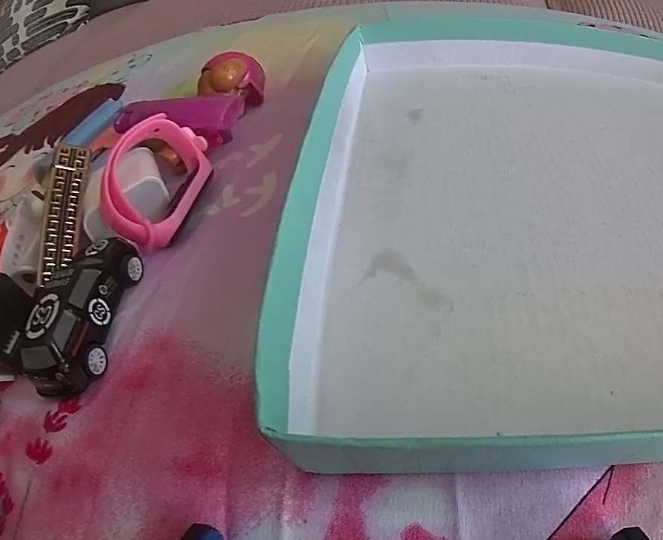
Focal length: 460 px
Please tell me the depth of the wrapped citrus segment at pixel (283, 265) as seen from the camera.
Wrapped citrus segment not found
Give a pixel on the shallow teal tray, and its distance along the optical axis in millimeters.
(587, 451), 84 mm
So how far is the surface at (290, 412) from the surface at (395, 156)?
118 mm
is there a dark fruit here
Nope
